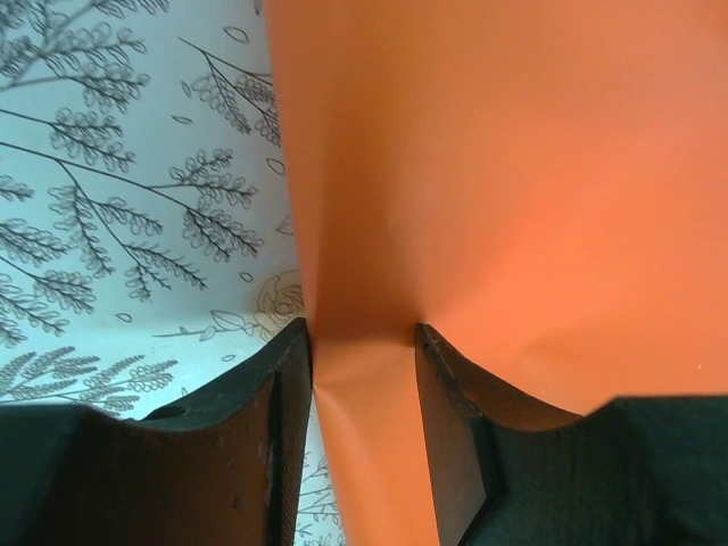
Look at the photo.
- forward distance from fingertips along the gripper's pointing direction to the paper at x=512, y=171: 1.9 inches.
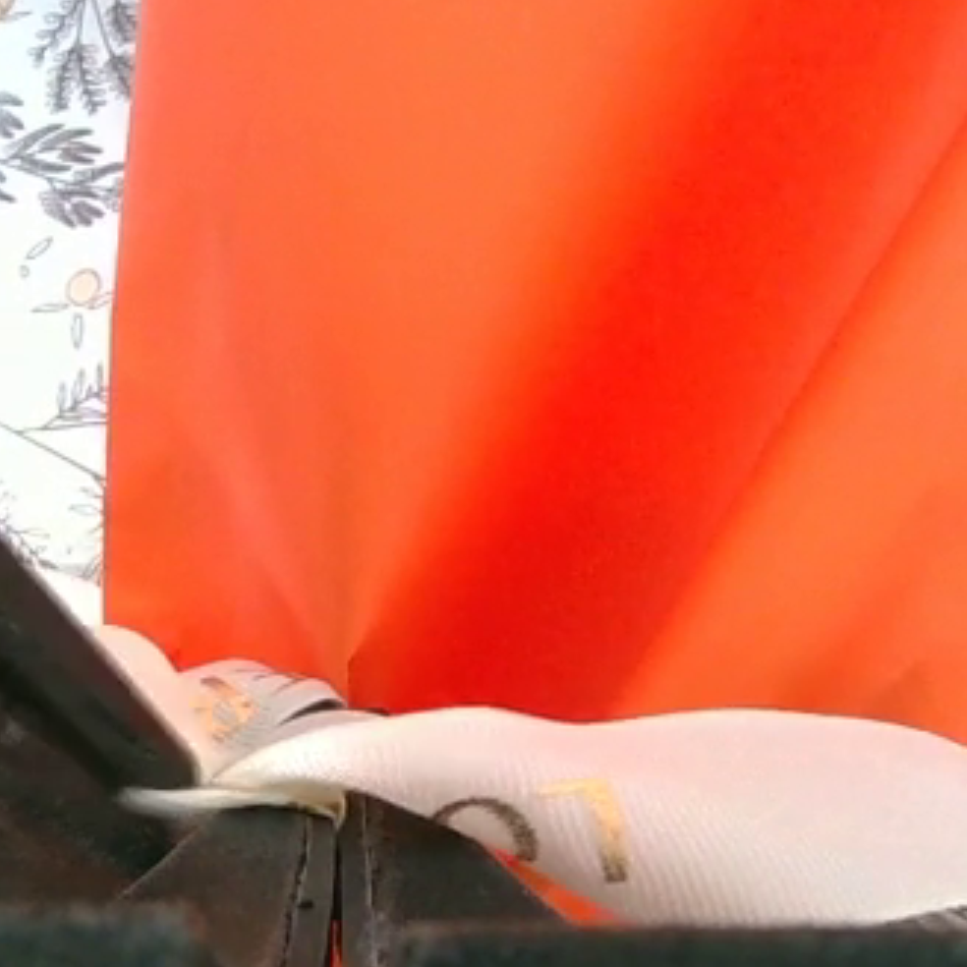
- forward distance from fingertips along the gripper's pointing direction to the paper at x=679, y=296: 2.0 inches.
